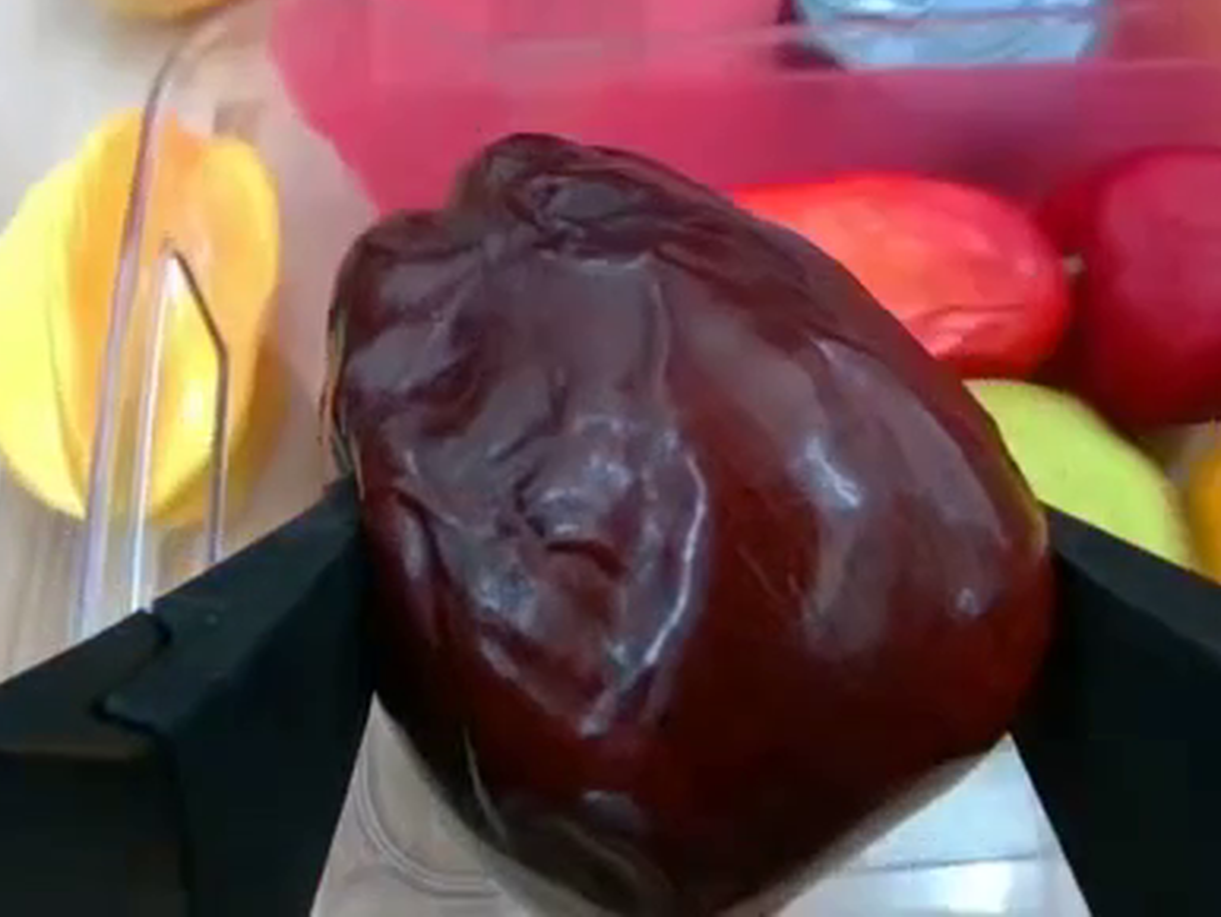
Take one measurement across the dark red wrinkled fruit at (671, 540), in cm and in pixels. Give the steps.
True size ≈ 7.5 cm
Edges: (437, 208), (876, 831)
Apparent size = √((876 - 437)² + (831 - 208)²) = 762 px
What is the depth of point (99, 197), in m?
0.238
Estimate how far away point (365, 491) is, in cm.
9.9
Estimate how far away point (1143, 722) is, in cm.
7.6
